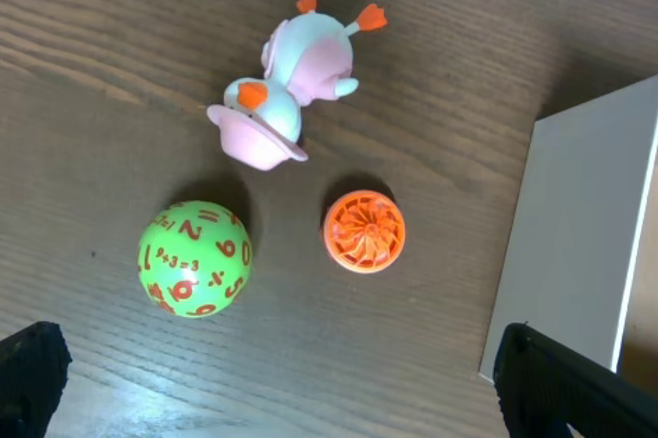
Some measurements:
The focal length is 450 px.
Prompt: If a robot misplaced the green numbered ball onto the pink duck toy's location, which direction in the image fixes it, right or left? Answer in JSON.
Response: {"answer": "left"}

Prompt: If this image were rotated 180 degrees, on which side of the pink duck toy would the green numbered ball be, right or left? Answer in JSON.
Response: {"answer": "right"}

Prompt: Suppose the picture is drawn on a screen starting at its top row. Which shows up first, the green numbered ball or the pink duck toy? Answer in JSON.
Response: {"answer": "the pink duck toy"}

